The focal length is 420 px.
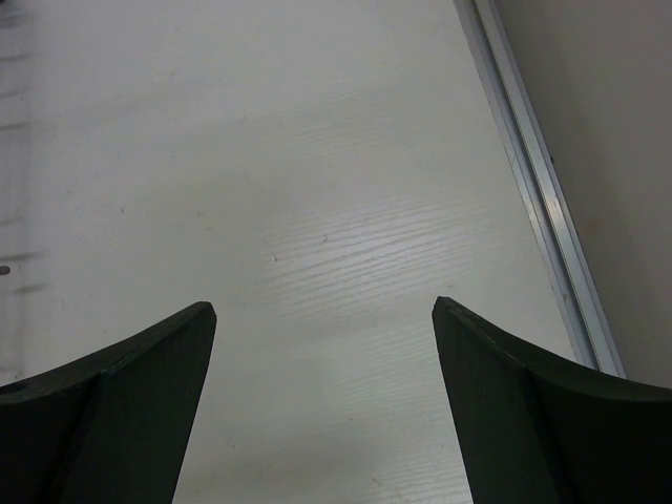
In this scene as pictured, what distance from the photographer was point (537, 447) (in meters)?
0.071

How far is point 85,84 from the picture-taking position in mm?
334

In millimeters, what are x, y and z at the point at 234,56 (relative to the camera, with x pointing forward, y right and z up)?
(328, -82, 158)

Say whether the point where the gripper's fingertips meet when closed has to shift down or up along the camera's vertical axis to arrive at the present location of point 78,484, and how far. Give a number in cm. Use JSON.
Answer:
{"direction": "down", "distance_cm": 2.1}

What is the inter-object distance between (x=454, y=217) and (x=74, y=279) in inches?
11.00

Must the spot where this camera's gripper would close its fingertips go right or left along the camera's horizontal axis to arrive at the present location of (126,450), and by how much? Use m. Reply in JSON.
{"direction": "left", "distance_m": 0.040}

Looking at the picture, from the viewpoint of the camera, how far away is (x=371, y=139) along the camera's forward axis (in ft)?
1.003

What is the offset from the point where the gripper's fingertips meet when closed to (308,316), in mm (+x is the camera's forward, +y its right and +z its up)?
(135, -15, -23)

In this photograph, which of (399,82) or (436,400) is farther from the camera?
(399,82)

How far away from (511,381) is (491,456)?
2.4 cm

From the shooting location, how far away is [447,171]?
29.7 cm

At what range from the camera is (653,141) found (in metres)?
0.242

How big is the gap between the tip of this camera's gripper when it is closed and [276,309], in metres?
0.144

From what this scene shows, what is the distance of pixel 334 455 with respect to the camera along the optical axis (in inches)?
10.48

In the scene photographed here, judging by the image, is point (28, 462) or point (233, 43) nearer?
point (28, 462)

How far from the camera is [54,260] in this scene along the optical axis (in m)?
0.307

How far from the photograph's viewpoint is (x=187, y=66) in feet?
1.081

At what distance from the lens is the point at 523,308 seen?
0.275 m

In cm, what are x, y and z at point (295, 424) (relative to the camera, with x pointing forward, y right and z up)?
(27.2, -2.8, -11.1)

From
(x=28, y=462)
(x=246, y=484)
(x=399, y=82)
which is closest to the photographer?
(x=28, y=462)

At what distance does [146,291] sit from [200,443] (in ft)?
0.366

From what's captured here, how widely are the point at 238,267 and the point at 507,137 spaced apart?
22.1 centimetres

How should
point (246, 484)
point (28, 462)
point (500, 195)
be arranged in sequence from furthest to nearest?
point (500, 195) → point (246, 484) → point (28, 462)

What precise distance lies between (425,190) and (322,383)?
15.1cm

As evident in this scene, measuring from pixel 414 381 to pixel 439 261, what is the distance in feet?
0.268

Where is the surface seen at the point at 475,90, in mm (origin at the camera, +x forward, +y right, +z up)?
(307, 102, 122)

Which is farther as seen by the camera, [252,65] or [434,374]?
[252,65]
